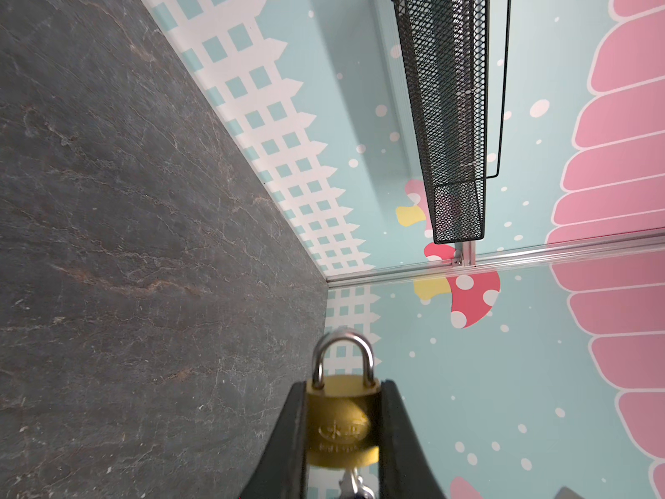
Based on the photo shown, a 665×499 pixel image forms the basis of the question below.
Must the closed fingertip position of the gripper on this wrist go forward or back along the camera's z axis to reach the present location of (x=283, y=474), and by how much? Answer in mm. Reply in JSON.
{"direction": "back", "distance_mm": 39}

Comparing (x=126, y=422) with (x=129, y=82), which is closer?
(x=126, y=422)

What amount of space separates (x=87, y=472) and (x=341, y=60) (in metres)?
0.57

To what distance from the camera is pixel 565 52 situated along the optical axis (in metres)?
0.42

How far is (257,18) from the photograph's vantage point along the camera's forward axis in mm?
423

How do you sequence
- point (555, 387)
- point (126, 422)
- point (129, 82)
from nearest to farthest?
point (126, 422) → point (129, 82) → point (555, 387)

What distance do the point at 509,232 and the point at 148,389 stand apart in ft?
2.65

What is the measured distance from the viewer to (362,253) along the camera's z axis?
0.84 metres

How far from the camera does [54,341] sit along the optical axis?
0.831ft

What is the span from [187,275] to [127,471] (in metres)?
0.20

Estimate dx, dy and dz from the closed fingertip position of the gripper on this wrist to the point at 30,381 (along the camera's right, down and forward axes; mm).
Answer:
(-248, 53, 142)

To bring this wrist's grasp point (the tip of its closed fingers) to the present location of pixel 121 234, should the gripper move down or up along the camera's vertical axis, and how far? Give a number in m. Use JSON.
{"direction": "up", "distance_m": 0.064}

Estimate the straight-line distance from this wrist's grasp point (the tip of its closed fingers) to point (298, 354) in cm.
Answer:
59.0

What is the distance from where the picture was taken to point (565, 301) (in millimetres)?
671

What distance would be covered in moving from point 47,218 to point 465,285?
83.6 centimetres

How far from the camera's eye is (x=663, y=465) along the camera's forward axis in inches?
18.90

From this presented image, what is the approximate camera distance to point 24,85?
0.836 ft

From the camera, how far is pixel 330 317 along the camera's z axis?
2.899 feet

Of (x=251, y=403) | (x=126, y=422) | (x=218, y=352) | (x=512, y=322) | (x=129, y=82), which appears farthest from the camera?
(x=512, y=322)

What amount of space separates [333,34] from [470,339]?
0.69m

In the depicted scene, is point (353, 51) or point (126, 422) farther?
point (353, 51)

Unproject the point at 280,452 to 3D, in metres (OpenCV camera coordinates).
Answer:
(-0.011, 0.042, 0.063)

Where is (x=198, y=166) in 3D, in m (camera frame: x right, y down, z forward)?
(-0.210, -0.122, 0.439)

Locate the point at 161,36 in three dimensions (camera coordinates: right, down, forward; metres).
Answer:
(-0.249, -0.290, 0.402)

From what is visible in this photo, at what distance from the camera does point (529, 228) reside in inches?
27.69

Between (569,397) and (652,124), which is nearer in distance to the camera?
(652,124)

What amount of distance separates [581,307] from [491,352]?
0.23m
